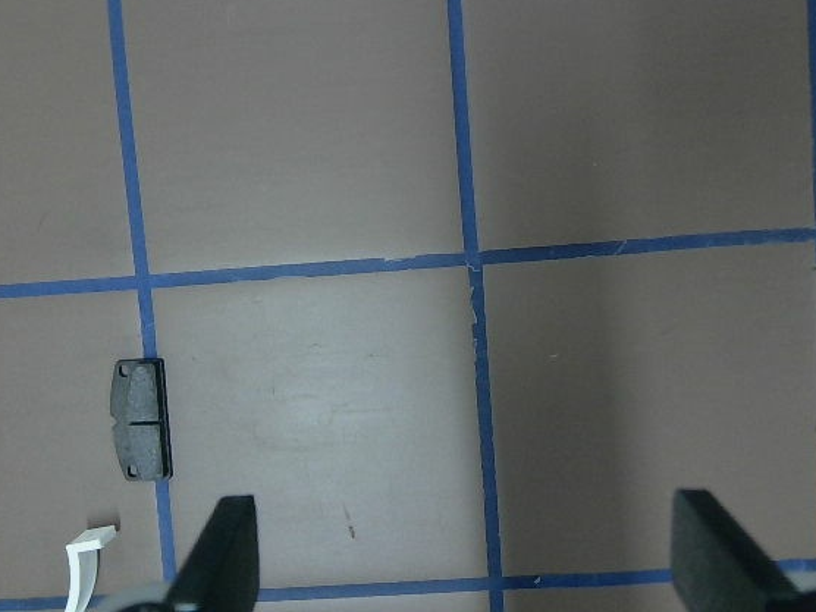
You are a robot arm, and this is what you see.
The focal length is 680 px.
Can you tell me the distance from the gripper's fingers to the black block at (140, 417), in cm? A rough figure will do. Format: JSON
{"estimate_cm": 39}
